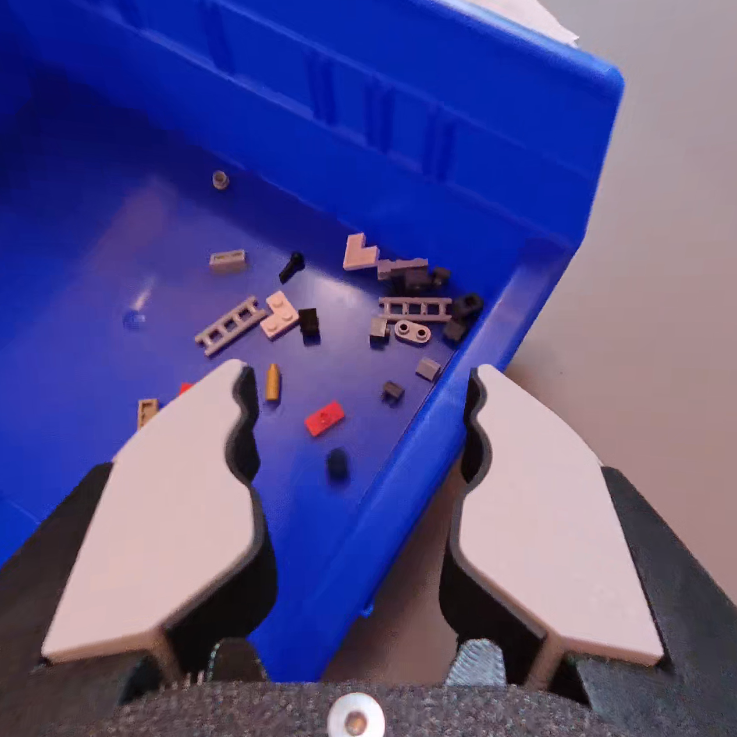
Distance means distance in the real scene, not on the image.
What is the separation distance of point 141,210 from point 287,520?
6.51 inches

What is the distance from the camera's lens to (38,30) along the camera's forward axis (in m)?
0.24

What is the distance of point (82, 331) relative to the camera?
0.704ft

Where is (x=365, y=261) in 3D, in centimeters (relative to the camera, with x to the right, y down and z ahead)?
(-0.2, -4.5, 20.9)

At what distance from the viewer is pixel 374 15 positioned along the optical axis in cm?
14.0

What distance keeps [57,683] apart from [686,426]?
0.716 ft

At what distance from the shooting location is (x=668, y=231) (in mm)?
220

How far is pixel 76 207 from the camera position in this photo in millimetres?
235

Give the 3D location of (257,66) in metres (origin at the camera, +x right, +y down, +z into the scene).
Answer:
(-0.040, -0.108, 0.179)

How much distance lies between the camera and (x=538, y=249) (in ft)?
0.54

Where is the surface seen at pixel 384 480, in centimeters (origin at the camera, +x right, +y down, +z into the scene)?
(0.5, 3.5, 14.1)

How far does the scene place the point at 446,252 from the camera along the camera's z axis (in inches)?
7.92

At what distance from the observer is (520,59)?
0.13m

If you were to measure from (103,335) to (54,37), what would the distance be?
0.487 feet

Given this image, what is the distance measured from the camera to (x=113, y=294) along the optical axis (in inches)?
8.66
